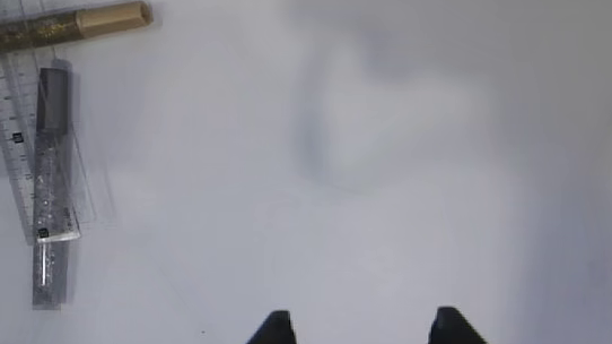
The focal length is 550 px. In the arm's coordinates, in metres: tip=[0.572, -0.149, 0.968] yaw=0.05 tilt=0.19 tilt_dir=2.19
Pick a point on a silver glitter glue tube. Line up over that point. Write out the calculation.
Silver glitter glue tube: at (51, 156)
Spot straight below the gripper: (386, 172)
Offset right in the picture ≈ -0.174 m
Offset up in the picture ≈ 0.007 m
Picture right, in the arm's axes = (cos(yaw), sin(yaw)) = (cos(0.05), sin(0.05)) = (0.999, 0.050)
Picture up, in the arm's axes = (-sin(yaw), cos(yaw)) = (-0.050, 0.999)
Move = offset right · picture right + offset up · picture up = -0.174 · (0.999, 0.050) + 0.007 · (-0.050, 0.999) = (-0.174, -0.002) m
New position = tip + move = (0.572, -0.149) + (-0.174, -0.002) = (0.398, -0.151) m
Length of the move = √((-0.174)² + (-0.002)²) = 0.174 m
Lined up already (within 0.02 m)? 0.174 ≥ 0.02, so no
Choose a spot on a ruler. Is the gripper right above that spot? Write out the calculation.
Ruler: at (18, 66)
Spot straight below the gripper: (386, 172)
Offset right in the picture ≈ -0.189 m
Offset up in the picture ≈ 0.051 m
Picture right, in the arm's axes = (cos(yaw), sin(yaw)) = (cos(0.05), sin(0.05)) = (0.999, 0.050)
Picture up, in the arm's axes = (-sin(yaw), cos(yaw)) = (-0.050, 0.999)
Move = offset right · picture right + offset up · picture up = -0.189 · (0.999, 0.050) + 0.051 · (-0.050, 0.999) = (-0.191, 0.041) m
New position = tip + move = (0.572, -0.149) + (-0.191, 0.041) = (0.381, -0.108) m
Length of the move = √((-0.191)² + 0.041²) = 0.195 m
Lined up (within 0.02 m)? 0.195 ≥ 0.02, so no
